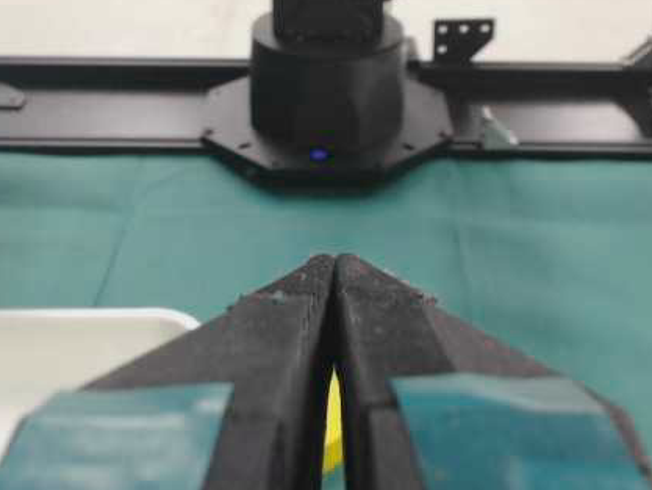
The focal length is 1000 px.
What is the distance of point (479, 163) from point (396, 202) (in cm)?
9.1

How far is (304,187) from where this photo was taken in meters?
0.764

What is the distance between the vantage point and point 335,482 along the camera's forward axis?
50.6 cm

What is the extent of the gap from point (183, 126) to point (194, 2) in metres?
2.590

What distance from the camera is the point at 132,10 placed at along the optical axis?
128.49 inches

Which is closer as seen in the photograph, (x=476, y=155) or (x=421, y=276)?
(x=421, y=276)

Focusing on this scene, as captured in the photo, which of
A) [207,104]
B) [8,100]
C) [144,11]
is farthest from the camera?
[144,11]

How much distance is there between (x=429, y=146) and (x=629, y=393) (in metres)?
0.668

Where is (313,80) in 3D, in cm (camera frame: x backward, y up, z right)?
(-75.1, 12.4, -0.9)

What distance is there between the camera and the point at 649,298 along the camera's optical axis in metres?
0.652

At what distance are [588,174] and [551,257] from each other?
4.73 inches

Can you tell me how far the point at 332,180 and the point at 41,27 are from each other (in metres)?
2.606

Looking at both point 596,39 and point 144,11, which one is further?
point 144,11

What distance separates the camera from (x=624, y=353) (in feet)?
0.410

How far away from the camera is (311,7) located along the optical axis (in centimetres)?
76.0

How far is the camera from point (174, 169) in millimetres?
783

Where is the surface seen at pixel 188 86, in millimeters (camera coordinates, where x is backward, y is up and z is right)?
(-936, 149, -130)

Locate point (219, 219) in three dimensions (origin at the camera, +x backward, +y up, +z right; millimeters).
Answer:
(-726, 18, -78)

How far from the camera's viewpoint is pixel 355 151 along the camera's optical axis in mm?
774

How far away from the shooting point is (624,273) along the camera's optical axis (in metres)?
0.679

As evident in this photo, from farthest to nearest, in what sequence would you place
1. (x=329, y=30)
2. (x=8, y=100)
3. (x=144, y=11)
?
(x=144, y=11), (x=8, y=100), (x=329, y=30)

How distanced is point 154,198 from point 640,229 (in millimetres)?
361

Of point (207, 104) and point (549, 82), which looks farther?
point (549, 82)
